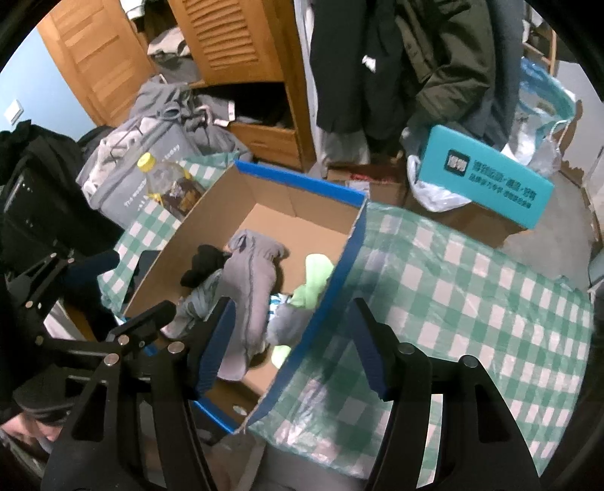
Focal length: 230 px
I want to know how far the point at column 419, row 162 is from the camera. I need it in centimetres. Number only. 45.2
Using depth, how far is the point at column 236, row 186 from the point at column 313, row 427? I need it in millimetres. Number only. 389
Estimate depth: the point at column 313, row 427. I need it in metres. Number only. 0.233
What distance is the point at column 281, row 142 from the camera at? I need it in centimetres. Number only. 84.2
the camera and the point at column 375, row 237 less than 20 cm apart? No
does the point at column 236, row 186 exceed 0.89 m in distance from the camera No
